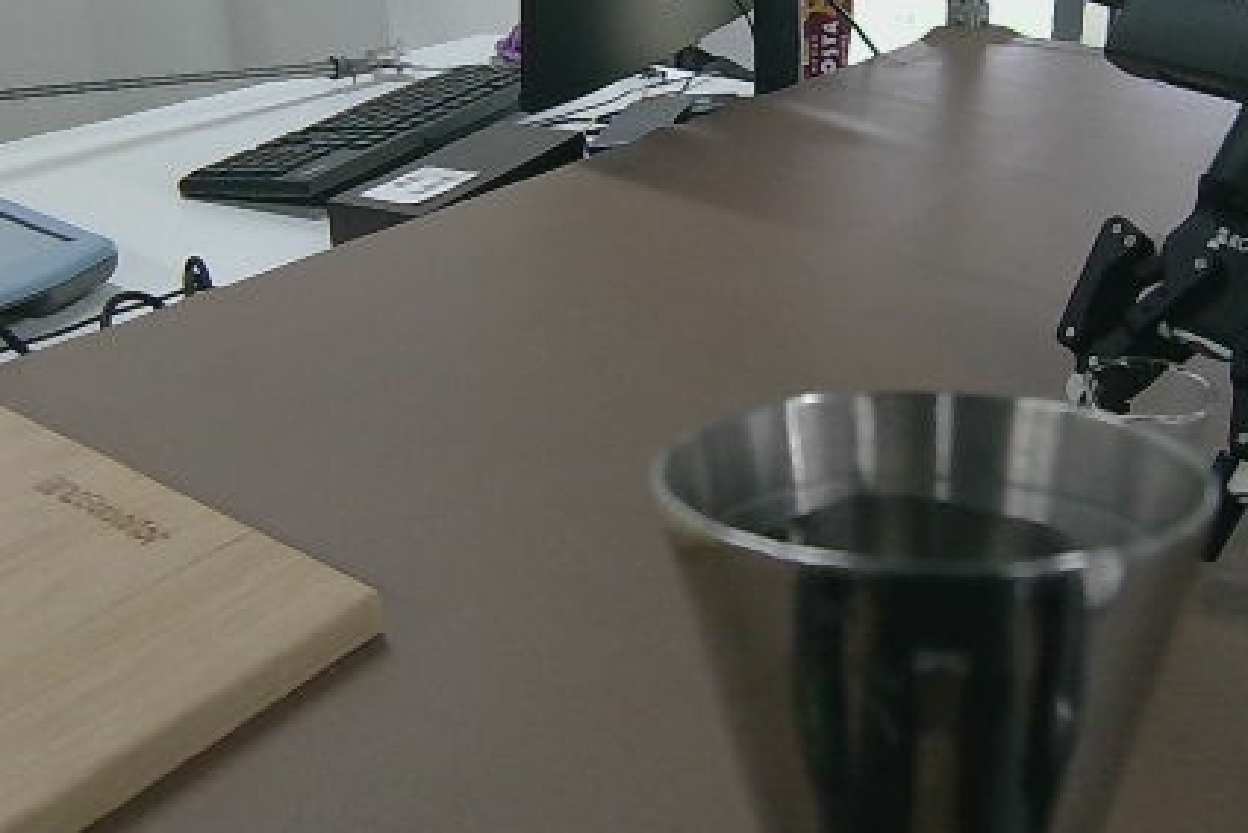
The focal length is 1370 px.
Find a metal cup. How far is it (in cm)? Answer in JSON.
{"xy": [934, 584], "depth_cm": 10.6}
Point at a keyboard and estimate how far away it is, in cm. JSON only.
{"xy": [307, 166], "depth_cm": 116.5}
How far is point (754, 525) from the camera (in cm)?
13.0
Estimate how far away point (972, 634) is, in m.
0.11
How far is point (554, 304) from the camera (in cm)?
72.2
